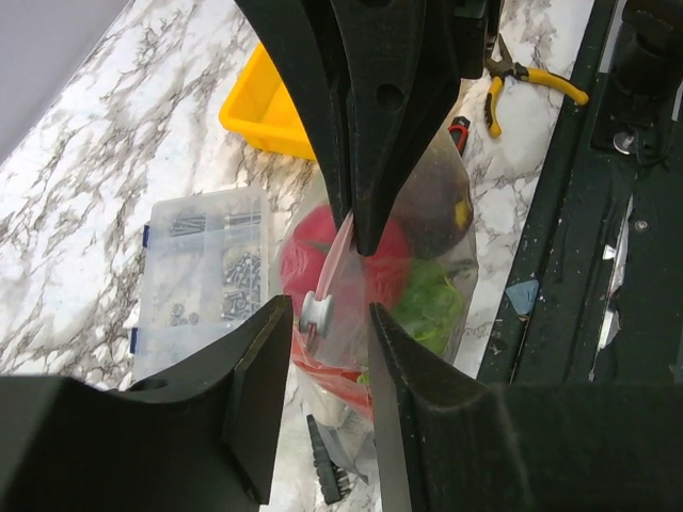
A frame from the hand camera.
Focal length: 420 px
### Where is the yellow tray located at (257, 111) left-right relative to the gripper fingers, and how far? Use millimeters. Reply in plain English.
In the left-right direction, the yellow tray located at (257, 111) is displaced from the claw by 104 millimeters to the left.

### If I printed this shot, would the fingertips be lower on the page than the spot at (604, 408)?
No.

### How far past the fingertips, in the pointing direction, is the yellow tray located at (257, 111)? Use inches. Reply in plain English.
Projected onto the approach axis, the distance from the fingertips to the yellow tray located at (257, 111) comes to 16.0 inches.

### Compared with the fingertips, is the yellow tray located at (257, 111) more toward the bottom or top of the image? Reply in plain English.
The yellow tray located at (257, 111) is nearer the top of the image than the fingertips.

